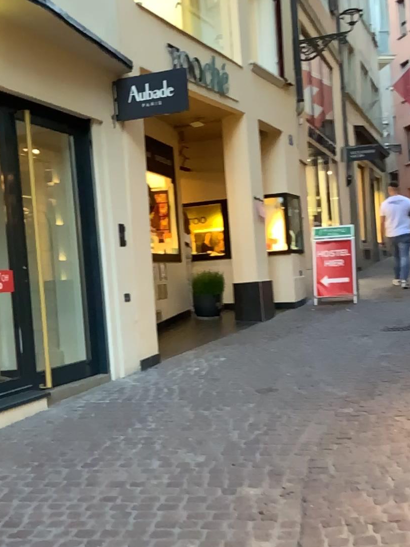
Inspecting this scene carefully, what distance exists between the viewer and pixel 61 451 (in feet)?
15.1

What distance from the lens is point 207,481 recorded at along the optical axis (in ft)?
12.9

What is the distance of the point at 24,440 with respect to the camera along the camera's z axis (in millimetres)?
4903

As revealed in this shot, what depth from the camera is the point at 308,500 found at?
3.56m

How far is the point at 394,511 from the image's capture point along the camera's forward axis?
331 cm

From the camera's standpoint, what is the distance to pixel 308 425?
4780 millimetres
